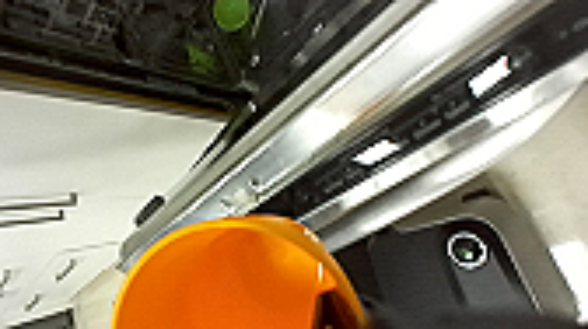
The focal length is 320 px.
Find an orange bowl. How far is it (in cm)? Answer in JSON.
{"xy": [232, 285], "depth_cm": 16.3}
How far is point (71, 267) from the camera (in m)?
1.347
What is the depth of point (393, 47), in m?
0.207
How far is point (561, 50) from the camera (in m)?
0.215
